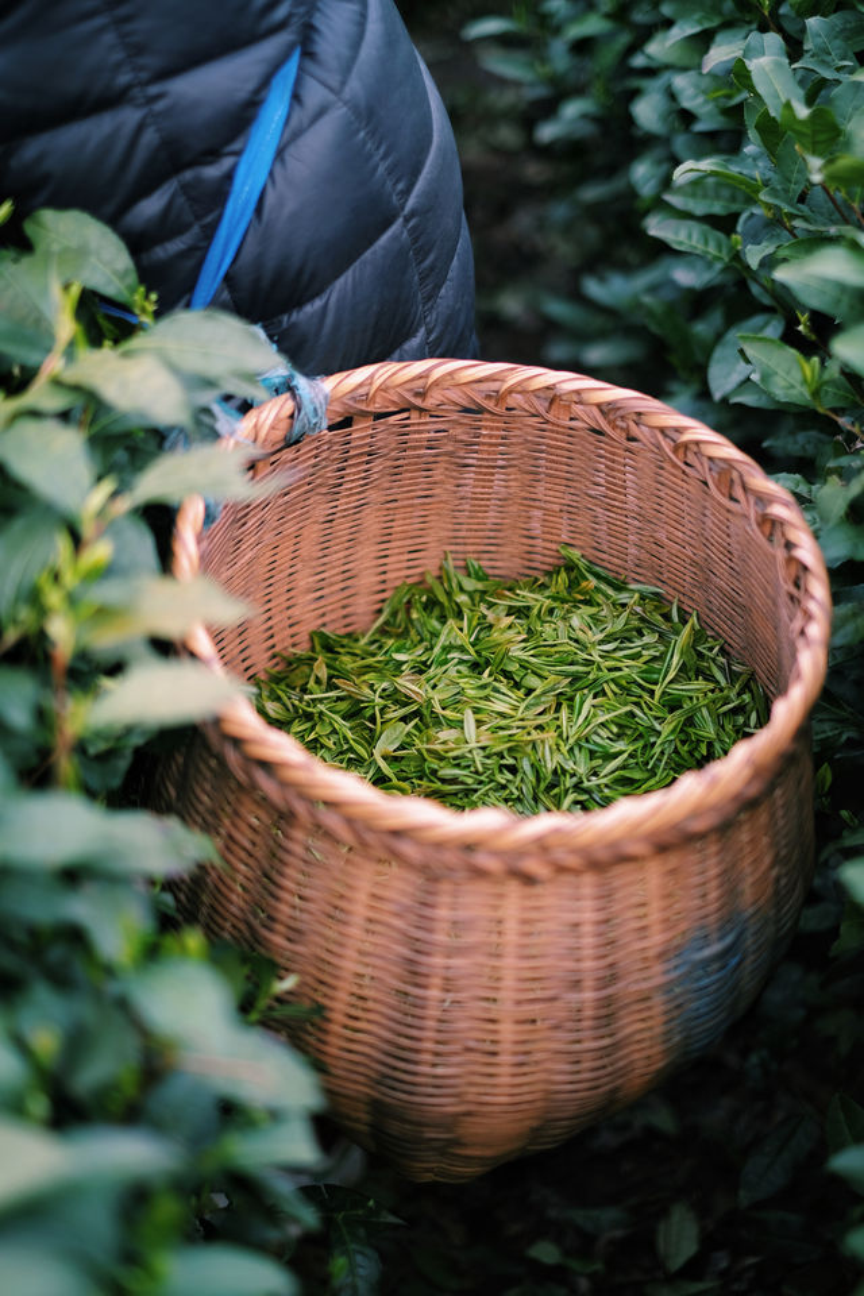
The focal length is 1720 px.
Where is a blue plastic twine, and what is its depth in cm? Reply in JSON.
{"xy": [246, 184], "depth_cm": 78.1}
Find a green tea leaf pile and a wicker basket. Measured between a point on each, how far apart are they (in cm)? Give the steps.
Green tea leaf pile: pixel (516, 693), depth ≈ 86.3 cm
Wicker basket: pixel (502, 901), depth ≈ 66.5 cm
Difference in the image plane ≈ 7.7 cm
Depth difference = 86.3 − 66.5 = 19.8 cm
Distance = √(difference in the image plane² + depth difference²) = √(7.7² + 19.8²) = 21.2 cm
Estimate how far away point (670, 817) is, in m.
0.651
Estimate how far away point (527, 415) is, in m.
0.883
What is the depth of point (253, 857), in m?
0.697
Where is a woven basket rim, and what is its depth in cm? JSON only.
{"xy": [502, 824], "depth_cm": 63.7}
